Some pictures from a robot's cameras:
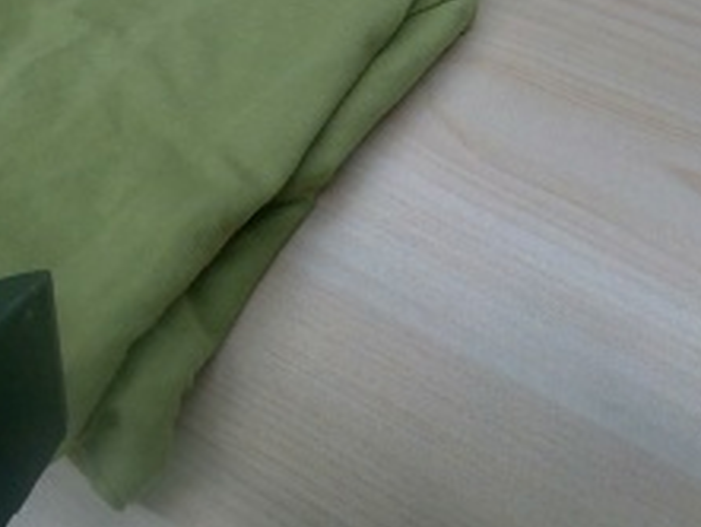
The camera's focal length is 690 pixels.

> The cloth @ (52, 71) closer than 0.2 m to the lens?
Yes
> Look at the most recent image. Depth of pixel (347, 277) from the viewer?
Somewhere near 0.161 m.
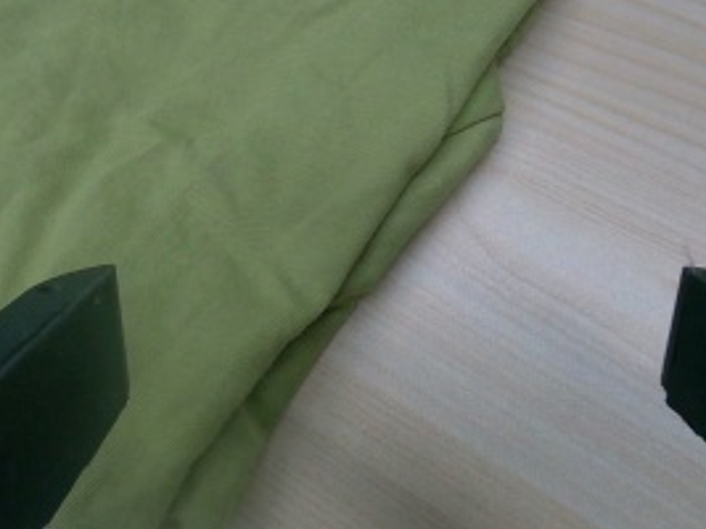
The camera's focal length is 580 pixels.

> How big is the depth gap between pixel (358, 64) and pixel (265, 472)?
Around 0.028 m deeper.
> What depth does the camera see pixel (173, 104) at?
Roughly 0.178 m from the viewpoint.
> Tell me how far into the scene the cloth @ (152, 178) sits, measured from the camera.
I'd say 0.161 m.
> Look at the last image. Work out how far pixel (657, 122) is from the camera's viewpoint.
It's roughly 0.185 m from the lens.
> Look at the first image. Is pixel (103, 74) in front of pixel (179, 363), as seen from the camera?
No
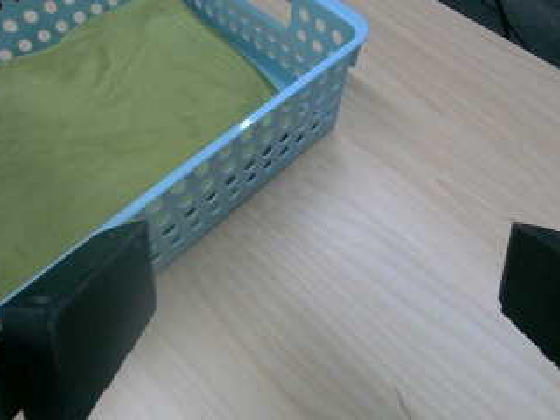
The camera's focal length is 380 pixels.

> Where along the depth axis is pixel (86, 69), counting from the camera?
0.286 m or so.
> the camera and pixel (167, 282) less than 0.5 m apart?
Yes
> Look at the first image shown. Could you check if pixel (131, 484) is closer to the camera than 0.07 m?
No
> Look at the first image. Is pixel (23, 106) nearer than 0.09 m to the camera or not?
No
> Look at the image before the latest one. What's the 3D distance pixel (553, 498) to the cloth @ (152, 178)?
They're about 0.134 m apart.
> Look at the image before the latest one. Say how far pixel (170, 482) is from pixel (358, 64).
Somewhere around 0.126 m.
